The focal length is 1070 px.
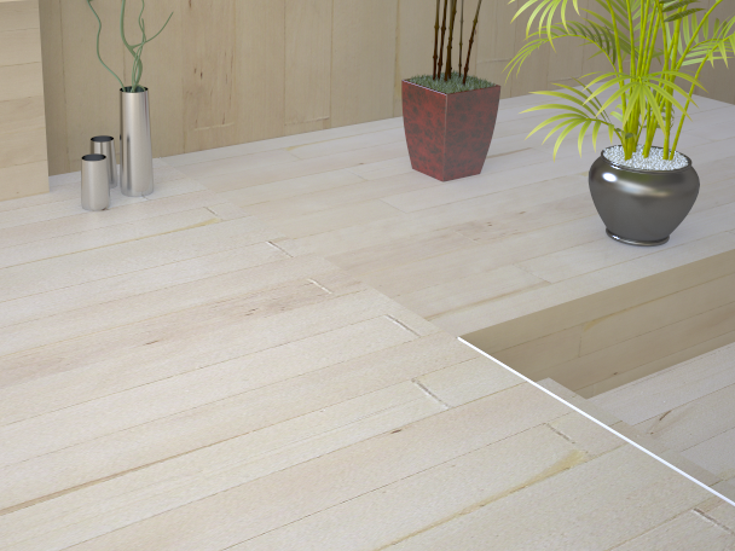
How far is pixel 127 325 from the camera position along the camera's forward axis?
7.09 ft

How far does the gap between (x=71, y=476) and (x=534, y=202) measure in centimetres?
161

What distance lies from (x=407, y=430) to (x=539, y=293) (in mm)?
651

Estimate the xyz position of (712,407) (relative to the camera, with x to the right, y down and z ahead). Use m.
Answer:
(0.77, 0.29, 2.50)

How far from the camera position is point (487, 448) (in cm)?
182

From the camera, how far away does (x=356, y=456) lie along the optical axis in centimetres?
178

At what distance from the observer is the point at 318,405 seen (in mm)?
1919

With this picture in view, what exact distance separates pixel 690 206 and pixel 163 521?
60.8 inches

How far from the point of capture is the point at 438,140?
2990 millimetres

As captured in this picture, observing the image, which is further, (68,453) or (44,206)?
(44,206)

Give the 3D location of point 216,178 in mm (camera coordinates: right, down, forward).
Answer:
(-427, -275, 3010)

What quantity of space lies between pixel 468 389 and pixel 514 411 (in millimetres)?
99

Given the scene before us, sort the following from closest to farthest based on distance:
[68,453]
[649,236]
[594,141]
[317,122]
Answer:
[68,453] < [594,141] < [649,236] < [317,122]

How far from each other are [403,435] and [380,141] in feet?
5.54

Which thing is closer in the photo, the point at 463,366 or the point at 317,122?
the point at 463,366

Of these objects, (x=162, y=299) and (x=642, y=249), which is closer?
(x=162, y=299)

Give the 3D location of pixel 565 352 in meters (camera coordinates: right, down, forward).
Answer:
(0.43, 0.16, 2.41)

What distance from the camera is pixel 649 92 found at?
233 cm

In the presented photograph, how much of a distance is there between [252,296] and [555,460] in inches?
31.0

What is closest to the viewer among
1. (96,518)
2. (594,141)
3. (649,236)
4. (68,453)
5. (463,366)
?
(96,518)

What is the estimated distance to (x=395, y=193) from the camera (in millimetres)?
2941

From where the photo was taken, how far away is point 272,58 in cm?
328

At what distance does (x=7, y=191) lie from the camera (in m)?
2.78
